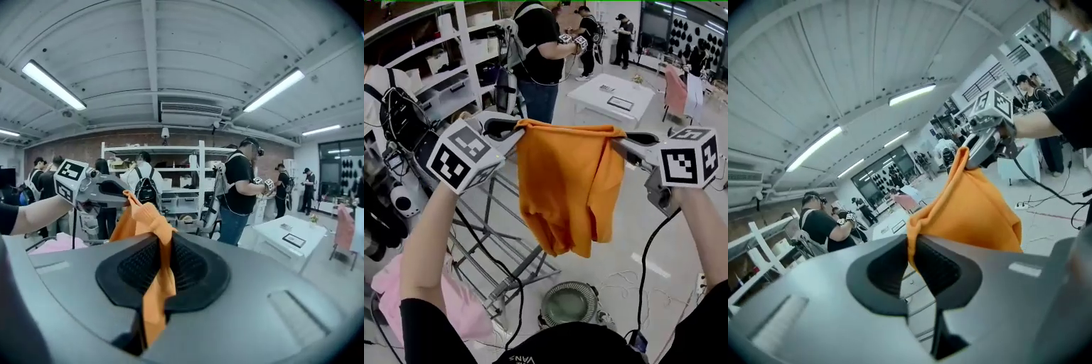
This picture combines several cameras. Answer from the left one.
The point at (x=225, y=158) appears at a camera distance of 2.81 m.
Between the point at (x=170, y=188) and the point at (x=158, y=144), the one that lies farther from the camera is the point at (x=158, y=144).
Looking through the camera, the point at (x=235, y=92) is about 1.62 m away.
